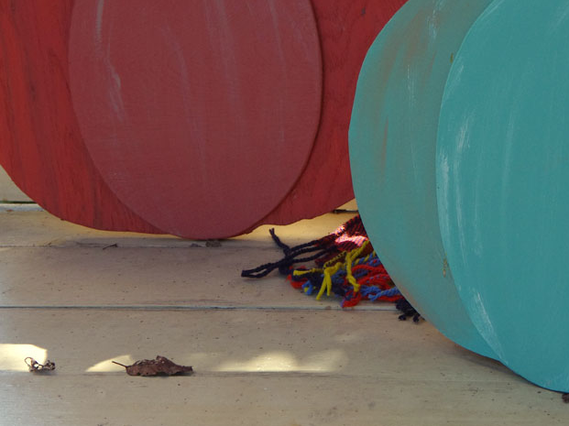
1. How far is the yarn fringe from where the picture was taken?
118.9 centimeters
